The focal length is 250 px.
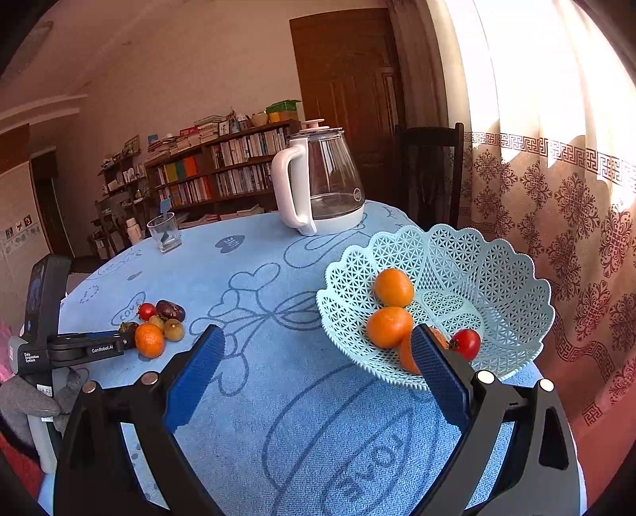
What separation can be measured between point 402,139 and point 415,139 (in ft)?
0.310

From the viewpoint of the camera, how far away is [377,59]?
1.414 metres

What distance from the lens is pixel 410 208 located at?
50.16 inches

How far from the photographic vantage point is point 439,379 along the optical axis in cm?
7.7

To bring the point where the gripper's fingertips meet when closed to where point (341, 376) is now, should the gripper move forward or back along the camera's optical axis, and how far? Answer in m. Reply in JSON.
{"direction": "forward", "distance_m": 0.055}

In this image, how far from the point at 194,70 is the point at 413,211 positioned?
7.565ft

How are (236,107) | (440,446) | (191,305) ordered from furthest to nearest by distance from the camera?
1. (236,107)
2. (191,305)
3. (440,446)

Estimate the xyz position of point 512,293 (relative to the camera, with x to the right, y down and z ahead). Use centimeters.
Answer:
(19.6, 3.3, 18.3)

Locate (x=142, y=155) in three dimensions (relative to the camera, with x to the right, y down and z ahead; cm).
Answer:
(-199.1, -120.8, 211.0)

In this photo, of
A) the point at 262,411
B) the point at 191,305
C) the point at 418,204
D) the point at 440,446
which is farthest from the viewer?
the point at 418,204

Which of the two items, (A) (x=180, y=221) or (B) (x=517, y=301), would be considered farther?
(A) (x=180, y=221)

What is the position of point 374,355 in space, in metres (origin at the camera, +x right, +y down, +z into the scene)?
(0.048, 0.078, 0.185)

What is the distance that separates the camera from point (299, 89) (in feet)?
5.356

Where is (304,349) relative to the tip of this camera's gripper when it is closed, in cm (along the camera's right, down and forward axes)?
(-1.1, 4.7, 8.7)

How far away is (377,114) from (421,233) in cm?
181.6

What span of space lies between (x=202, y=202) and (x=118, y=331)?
212.9 centimetres

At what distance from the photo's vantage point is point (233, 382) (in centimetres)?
18.9

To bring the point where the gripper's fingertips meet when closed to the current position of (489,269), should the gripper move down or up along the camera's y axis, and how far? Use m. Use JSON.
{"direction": "up", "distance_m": 0.026}

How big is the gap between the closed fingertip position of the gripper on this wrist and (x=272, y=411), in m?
0.094

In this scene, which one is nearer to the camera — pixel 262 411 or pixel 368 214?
pixel 262 411

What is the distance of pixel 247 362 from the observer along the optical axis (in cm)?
20.9

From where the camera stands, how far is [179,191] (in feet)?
6.882

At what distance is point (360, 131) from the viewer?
1.744 m

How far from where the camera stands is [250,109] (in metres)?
1.715

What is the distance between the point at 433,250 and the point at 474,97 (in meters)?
0.915

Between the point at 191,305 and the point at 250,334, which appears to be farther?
the point at 191,305

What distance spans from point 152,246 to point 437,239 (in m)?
0.629
